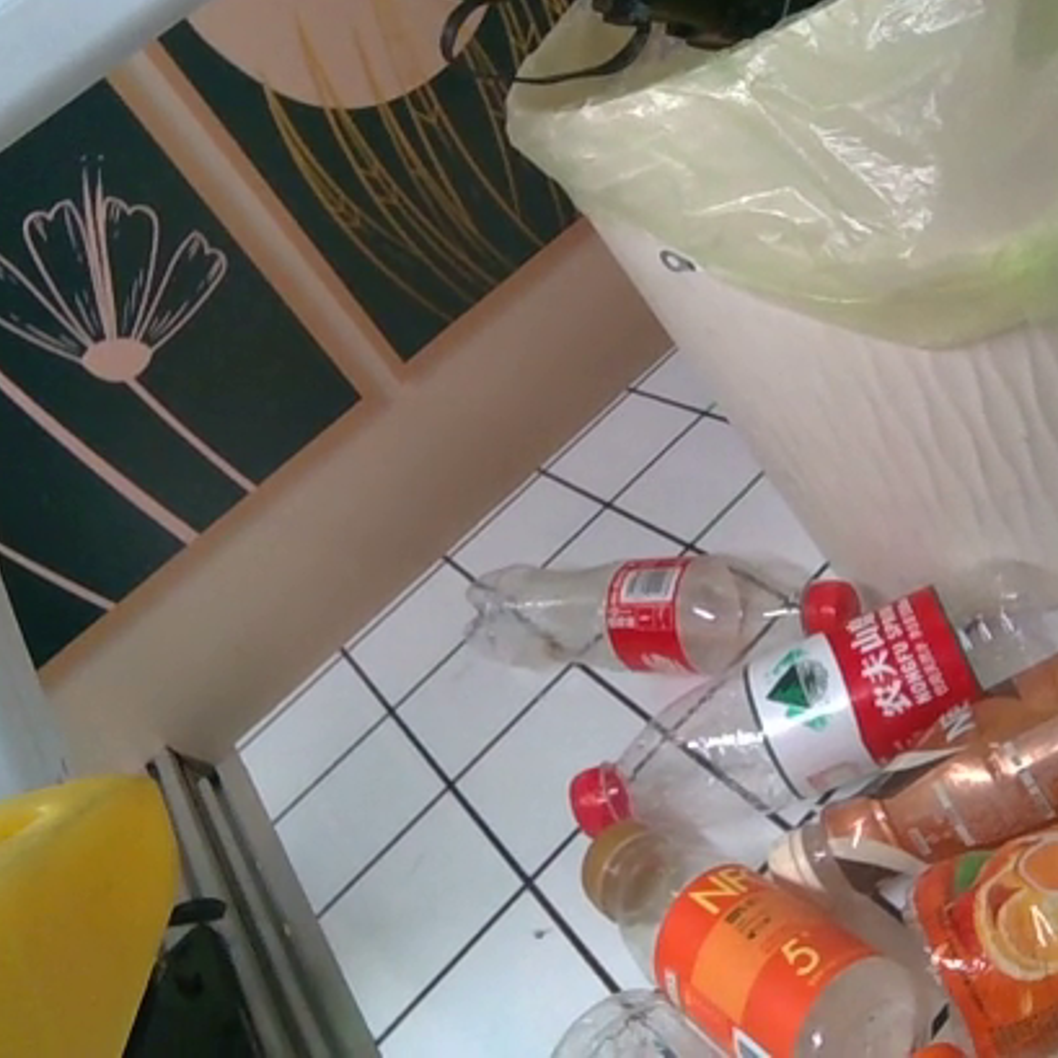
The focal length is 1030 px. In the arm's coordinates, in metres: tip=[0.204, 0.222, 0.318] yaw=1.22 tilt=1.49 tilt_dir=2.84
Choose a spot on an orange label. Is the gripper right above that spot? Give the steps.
Orange label: pixel (751, 955)
Going straight down, the gripper lands: below the image
Gap right in the image ≈ -0.087 m
Gap up in the image ≈ 0.143 m
Image right, in the arm's axes = (cos(yaw), sin(yaw)) = (cos(1.22), sin(1.22)) = (0.344, 0.939)
Image up, in the arm's axes = (-sin(yaw), cos(yaw)) = (-0.939, 0.344)
Move = gap right * image right + gap up * image up = -0.087 * (0.344, 0.939) + 0.143 * (-0.939, 0.344) = (-0.164, -0.033) m
Target = tip + move = (0.204, 0.222) + (-0.164, -0.033) = (0.040, 0.189) m
Length of the move = sqrt((-0.164)^2 + (-0.033)^2) = 0.167 m
Lined up (within 0.02 m)? 0.167 >= 0.02, so no
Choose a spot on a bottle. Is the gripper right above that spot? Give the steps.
Bottle: pixel (671, 616)
Going straight down, the gripper lands: below the image
Gap right in the image ≈ -0.114 m
Gap up in the image ≈ 0.329 m
Image right, in the arm's axes = (cos(yaw), sin(yaw)) = (cos(1.22), sin(1.22)) = (0.344, 0.939)
Image up, in the arm's axes = (-sin(yaw), cos(yaw)) = (-0.939, 0.344)
Move = gap right * image right + gap up * image up = -0.114 * (0.344, 0.939) + 0.329 * (-0.939, 0.344) = (-0.348, 0.006) m
Target = tip + move = (0.204, 0.222) + (-0.348, 0.006) = (-0.144, 0.228) m
Length of the move = sqrt((-0.348)^2 + 0.006^2) = 0.348 m
Lined up (within 0.02 m)? 0.348 >= 0.02, so no
